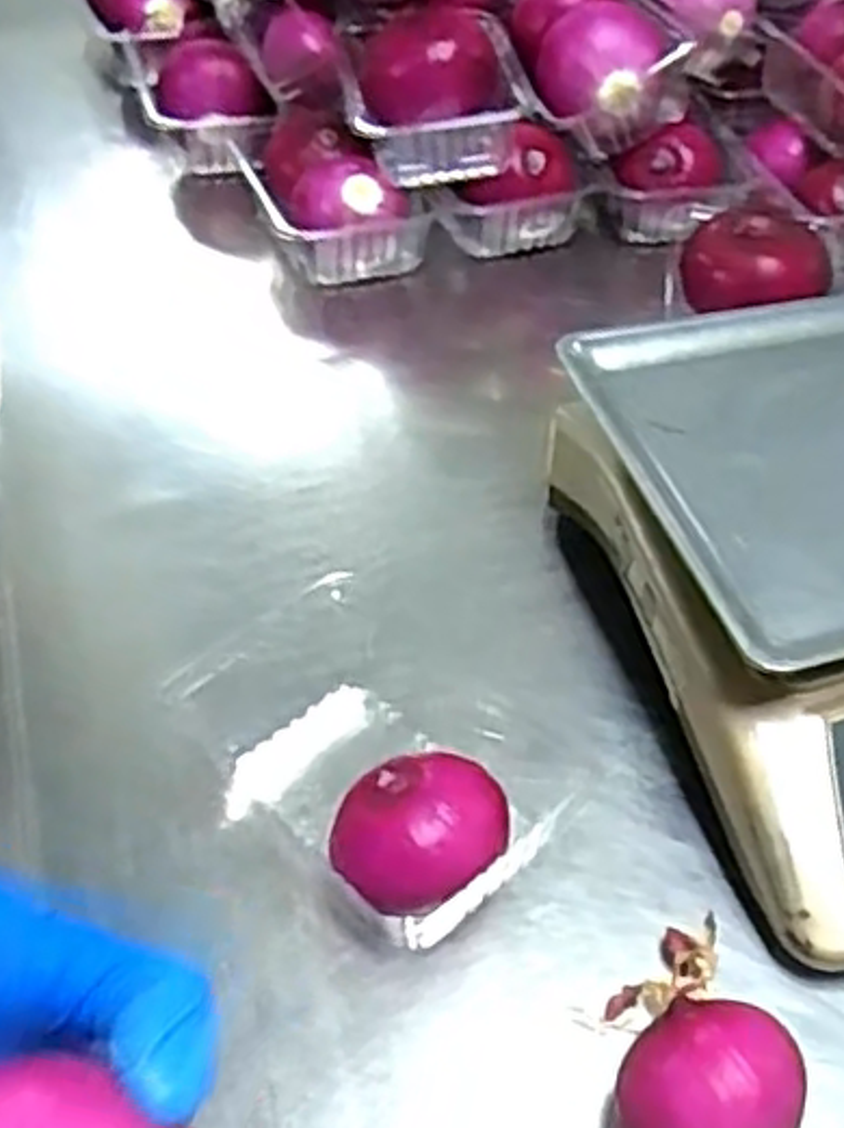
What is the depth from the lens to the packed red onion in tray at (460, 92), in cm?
81.2
